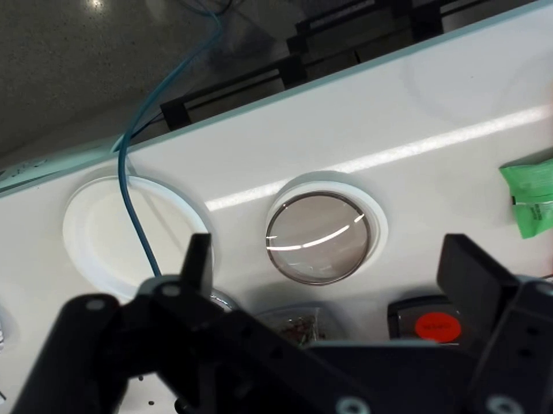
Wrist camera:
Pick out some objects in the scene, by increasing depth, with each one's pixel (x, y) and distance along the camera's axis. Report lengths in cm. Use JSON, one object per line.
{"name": "clear plastic container", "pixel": [302, 326], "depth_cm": 54.3}
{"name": "white bowl with lid", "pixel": [318, 232], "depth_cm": 54.4}
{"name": "white plate", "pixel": [101, 240], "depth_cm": 61.8}

